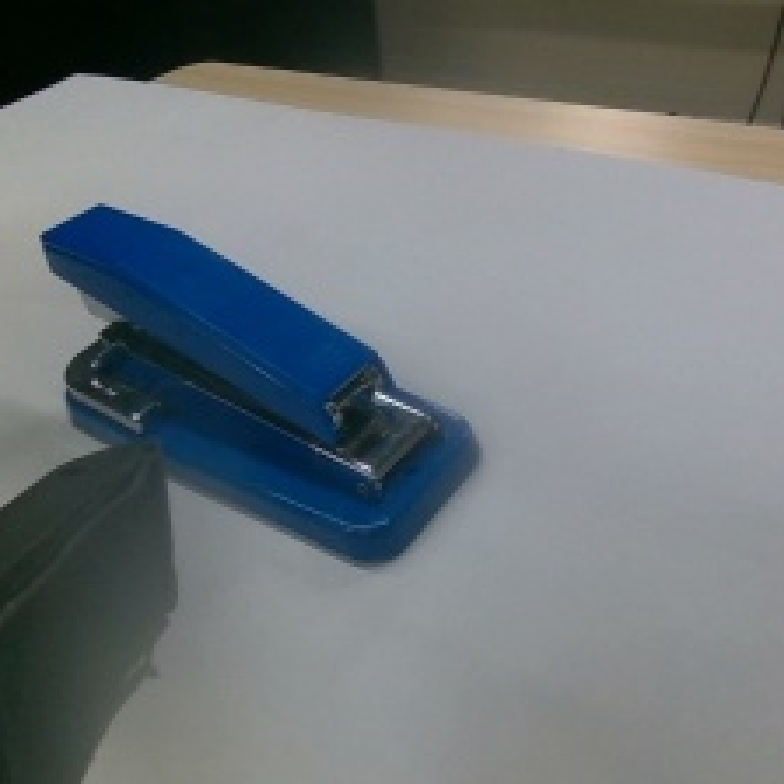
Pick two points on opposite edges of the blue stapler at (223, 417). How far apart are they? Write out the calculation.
Physical span ≈ 5.9 cm
Opposite edges: (189, 484), (286, 297)
Span in pixels = √((286 - 189)² + (484 - 297)²) = 211 px
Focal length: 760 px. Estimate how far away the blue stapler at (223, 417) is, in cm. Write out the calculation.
Distance from the camera = focal length × physical span / span in pixels = 760 × 5.9 / 211 = 21.3 cm
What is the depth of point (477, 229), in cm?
30.5
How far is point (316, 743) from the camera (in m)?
0.155
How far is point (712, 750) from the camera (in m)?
0.144
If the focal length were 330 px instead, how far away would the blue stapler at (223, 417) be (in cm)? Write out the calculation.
Distance from the camera = focal length × physical span / span in pixels = 330 × 5.9 / 211 = 9.2 cm
